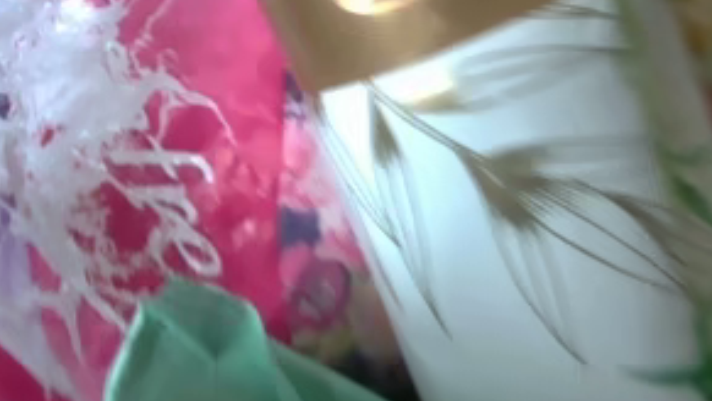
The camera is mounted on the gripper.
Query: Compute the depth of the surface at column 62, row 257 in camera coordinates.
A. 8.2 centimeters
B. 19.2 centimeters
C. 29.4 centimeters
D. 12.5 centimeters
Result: D
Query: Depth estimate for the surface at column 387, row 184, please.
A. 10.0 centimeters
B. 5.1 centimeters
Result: A
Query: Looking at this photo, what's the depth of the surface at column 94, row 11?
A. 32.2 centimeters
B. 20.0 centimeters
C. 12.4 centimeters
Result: C
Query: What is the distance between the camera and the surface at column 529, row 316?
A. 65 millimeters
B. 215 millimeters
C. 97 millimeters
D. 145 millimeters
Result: C
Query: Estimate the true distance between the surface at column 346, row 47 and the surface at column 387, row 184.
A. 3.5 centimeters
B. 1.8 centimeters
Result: B
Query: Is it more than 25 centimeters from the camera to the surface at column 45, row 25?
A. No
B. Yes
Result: A
